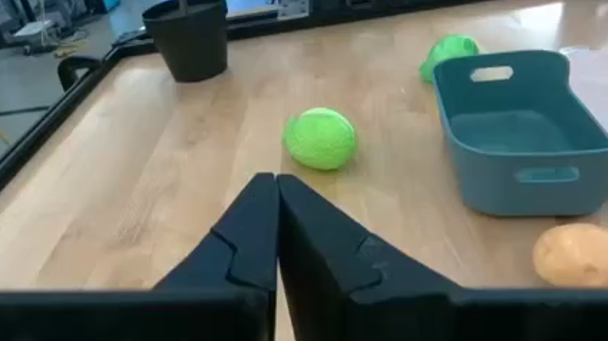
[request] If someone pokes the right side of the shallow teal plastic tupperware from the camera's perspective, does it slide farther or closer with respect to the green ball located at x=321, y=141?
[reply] closer
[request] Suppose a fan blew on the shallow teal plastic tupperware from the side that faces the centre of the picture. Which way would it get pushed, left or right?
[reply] right
